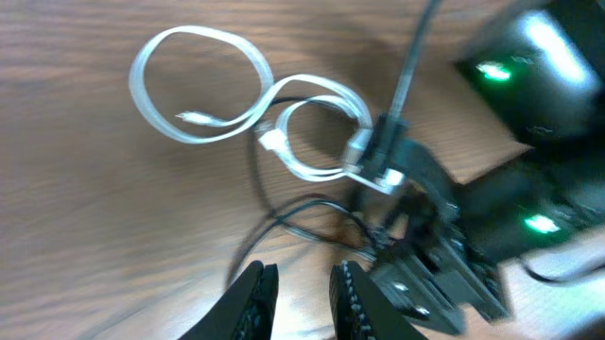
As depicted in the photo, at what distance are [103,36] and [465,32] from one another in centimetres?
42.4

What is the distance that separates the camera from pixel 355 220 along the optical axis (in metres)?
0.29

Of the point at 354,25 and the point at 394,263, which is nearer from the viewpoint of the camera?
the point at 394,263

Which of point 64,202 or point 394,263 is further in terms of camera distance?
point 64,202

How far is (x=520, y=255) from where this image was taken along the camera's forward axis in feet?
0.59

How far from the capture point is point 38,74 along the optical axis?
9.58 inches

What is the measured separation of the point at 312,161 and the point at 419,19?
0.818 ft

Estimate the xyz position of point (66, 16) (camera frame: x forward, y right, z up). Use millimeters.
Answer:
(261, -205, 133)

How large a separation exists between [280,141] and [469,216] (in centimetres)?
17.1

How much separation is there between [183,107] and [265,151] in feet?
0.27

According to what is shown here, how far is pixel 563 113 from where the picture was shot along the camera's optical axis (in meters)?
0.14

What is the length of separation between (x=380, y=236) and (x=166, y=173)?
19.7 cm

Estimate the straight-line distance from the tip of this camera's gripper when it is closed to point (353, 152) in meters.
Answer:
0.12

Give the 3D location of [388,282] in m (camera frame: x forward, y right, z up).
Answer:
(0.194, 0.053, -0.071)

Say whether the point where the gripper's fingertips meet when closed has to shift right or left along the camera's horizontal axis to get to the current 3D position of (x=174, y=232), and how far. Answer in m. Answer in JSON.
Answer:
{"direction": "left", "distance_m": 0.103}

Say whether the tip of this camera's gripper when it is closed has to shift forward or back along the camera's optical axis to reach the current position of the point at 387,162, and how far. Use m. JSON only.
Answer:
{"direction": "forward", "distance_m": 0.098}

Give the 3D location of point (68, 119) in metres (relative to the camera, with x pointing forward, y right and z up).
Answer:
(0.241, -0.188, 0.041)

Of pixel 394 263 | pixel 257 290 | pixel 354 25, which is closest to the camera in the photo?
pixel 257 290

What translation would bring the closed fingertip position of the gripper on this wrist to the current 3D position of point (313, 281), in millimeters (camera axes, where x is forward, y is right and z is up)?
(173, 8, -64)

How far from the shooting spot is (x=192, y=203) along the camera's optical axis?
255 millimetres

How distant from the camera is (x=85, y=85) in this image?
25.2 centimetres

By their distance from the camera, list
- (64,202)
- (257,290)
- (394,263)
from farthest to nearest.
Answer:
1. (64,202)
2. (394,263)
3. (257,290)

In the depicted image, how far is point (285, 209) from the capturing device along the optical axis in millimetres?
277

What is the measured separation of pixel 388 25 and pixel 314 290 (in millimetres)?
313

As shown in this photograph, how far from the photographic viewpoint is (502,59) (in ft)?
0.45

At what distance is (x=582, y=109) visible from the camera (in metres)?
0.14

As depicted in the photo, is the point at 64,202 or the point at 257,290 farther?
the point at 64,202
